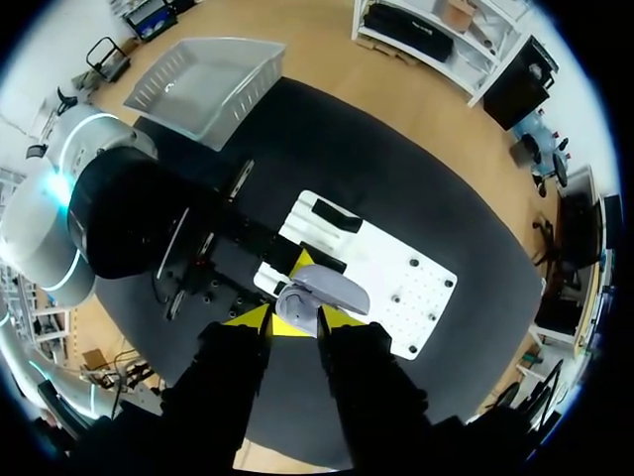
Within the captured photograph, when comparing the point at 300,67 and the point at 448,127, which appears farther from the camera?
the point at 300,67

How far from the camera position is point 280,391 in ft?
0.925

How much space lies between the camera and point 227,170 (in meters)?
0.325

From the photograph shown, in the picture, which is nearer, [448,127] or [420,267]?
[420,267]

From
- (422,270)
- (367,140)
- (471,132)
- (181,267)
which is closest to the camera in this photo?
(181,267)

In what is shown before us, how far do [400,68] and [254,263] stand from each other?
179.4cm

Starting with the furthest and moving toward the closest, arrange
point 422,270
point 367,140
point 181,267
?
1. point 367,140
2. point 422,270
3. point 181,267

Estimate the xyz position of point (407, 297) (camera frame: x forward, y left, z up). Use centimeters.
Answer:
(28.2, -15.9, -10.0)

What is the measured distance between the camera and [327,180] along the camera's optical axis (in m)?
0.314

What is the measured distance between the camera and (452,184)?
0.301 meters

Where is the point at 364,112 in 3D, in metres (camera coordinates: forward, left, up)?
(0.326, -0.110, 0.216)

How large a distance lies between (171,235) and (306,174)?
0.239m

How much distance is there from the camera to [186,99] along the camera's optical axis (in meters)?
0.357

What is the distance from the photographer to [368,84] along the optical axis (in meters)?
1.144

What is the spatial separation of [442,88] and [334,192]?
5.713 ft

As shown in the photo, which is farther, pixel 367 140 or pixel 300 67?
pixel 300 67

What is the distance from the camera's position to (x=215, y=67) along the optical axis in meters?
0.364

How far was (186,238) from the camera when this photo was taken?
120 mm

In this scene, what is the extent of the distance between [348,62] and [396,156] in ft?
4.730

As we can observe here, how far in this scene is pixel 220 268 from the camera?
1.011 feet

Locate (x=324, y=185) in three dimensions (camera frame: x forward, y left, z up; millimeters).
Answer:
(314, -32, 69)

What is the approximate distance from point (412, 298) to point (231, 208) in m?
0.289

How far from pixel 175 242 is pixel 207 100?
393 millimetres
